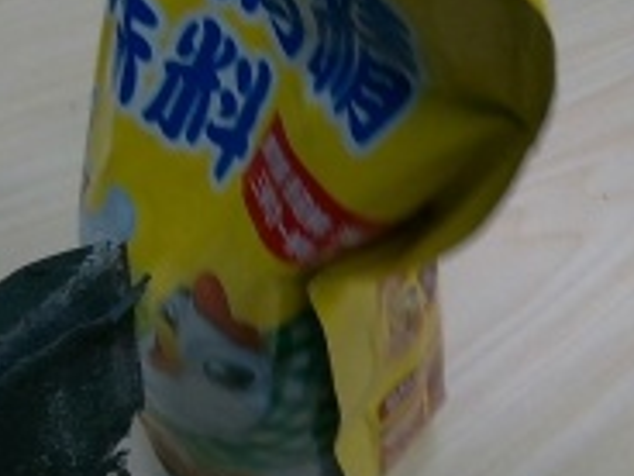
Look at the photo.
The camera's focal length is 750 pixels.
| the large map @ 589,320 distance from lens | not found |
| camera depth of the surface at 70,201 | 27.2 cm |
| depth reading for the surface at 373,384 | 15.7 cm |
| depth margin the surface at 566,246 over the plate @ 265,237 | no plate in this image |
| pouch position in the image | 294,132 |
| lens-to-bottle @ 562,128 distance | not in this picture |
